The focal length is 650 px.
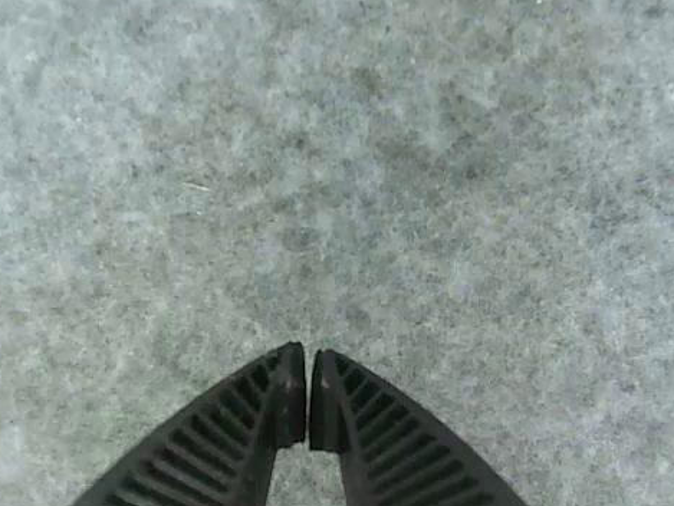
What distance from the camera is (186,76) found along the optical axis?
13.8 centimetres

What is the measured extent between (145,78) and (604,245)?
106 mm

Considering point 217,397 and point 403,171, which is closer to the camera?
point 217,397

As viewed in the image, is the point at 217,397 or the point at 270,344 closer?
the point at 217,397

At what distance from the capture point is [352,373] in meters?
0.118

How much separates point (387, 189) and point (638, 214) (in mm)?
56

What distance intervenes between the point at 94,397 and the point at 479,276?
0.088 metres

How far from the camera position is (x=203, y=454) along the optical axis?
0.097 m

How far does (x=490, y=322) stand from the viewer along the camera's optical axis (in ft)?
0.475

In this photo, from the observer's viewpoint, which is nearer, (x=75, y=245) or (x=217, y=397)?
(x=217, y=397)

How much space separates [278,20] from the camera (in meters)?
0.138

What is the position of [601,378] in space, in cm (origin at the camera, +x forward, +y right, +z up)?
(14.7, 6.0, -2.8)

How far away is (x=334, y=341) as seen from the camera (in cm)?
14.3

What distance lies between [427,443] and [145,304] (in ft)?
0.230

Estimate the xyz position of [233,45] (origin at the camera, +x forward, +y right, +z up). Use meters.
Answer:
(0.137, -0.022, 0.044)

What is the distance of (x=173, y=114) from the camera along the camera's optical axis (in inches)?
5.43

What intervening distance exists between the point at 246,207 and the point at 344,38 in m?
0.042

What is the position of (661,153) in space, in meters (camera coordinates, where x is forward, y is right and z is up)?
(0.144, 0.072, 0.022)

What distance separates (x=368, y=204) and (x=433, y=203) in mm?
14

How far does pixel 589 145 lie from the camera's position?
143 millimetres

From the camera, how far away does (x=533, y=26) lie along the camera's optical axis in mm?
140
